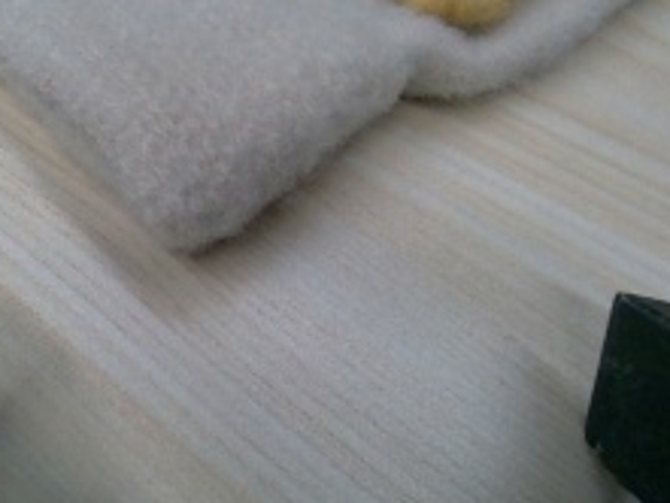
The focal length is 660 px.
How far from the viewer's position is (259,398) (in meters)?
0.099

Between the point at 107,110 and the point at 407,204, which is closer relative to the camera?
the point at 107,110

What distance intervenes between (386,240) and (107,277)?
48mm

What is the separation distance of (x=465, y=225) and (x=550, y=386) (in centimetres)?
3.0

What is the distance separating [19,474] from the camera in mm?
88

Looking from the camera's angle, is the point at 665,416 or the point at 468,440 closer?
the point at 665,416

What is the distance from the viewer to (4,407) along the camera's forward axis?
0.091 m

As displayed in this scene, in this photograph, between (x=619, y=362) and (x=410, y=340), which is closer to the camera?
(x=619, y=362)

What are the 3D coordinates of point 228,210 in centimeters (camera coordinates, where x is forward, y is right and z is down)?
(10.1, -1.6, -0.6)

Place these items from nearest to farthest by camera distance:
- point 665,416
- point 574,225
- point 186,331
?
1. point 665,416
2. point 186,331
3. point 574,225

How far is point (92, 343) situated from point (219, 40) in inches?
2.07

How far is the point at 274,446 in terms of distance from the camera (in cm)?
9.6

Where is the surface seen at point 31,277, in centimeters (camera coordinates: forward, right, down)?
(10.2, -5.0, 0.4)

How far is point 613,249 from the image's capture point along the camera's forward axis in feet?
0.403

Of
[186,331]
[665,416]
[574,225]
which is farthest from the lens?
[574,225]

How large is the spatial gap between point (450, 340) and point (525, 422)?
0.053ft

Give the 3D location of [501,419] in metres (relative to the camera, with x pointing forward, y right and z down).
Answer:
(0.105, 0.024, 0.025)

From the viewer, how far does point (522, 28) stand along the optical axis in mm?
143

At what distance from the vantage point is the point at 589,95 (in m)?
0.140

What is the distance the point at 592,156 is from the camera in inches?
5.21

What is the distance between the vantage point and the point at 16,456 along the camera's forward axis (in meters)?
0.089
